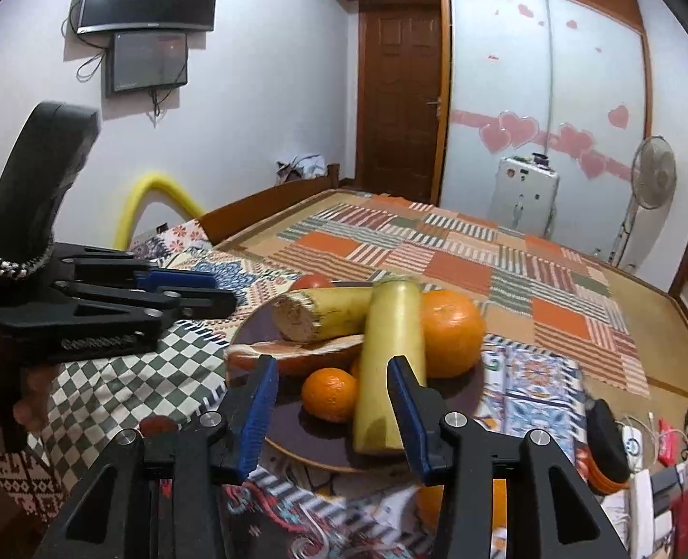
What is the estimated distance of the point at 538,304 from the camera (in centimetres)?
64.2

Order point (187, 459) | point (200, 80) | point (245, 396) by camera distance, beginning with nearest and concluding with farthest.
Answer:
point (187, 459), point (245, 396), point (200, 80)

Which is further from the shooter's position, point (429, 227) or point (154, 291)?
point (429, 227)

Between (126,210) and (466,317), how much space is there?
4.459 feet

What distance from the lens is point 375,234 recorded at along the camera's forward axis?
94.6cm

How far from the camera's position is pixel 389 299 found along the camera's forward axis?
176 mm

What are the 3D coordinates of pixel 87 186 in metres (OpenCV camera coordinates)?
(-1.028, -0.397, 0.802)

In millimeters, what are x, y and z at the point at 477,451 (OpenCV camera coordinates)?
(35, 44, 61)

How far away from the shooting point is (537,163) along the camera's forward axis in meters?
1.359

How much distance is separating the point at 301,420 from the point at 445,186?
207.8 centimetres

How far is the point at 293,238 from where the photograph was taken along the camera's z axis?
0.907 metres

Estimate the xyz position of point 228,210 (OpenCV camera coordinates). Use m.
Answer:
(-0.355, -0.217, 0.848)

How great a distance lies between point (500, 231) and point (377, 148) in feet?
6.209

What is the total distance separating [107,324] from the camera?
8.4 cm

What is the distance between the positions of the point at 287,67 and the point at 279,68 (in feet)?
0.297

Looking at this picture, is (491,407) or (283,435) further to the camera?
(491,407)

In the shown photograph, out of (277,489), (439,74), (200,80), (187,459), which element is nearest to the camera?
(187,459)

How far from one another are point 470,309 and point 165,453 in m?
0.192

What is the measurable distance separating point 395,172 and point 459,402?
8.944 ft

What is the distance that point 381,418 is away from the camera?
13.1 centimetres

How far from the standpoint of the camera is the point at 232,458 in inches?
2.46

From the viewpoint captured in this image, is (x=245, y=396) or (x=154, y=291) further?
(x=154, y=291)

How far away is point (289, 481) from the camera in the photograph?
0.467ft
